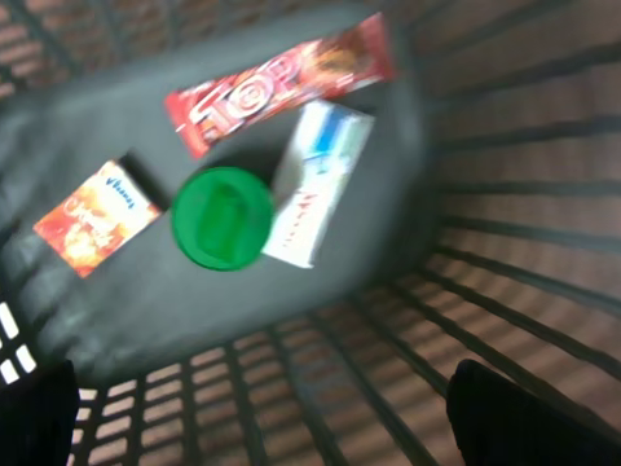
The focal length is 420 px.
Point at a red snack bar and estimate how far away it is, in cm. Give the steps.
Pixel: (327, 66)
Edges: (174, 129), (387, 47)
Apparent size = √((387 − 174)² + (129 − 47)²) = 228 px
Real size ≈ 18.1 cm
Depth = focal length × real size / apparent size = 420 × 18.1 / 228 = 33.3 cm
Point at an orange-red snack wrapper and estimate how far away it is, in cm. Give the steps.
Pixel: (106, 212)
Edges: (59, 252), (136, 186)
Apparent size = √((136 − 59)² + (252 − 186)²) = 101 px
Real size ≈ 7.2 cm
Depth = focal length × real size / apparent size = 420 × 7.2 / 101 = 29.9 cm
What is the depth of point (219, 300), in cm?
34.8
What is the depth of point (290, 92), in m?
0.317
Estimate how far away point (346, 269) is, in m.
0.359
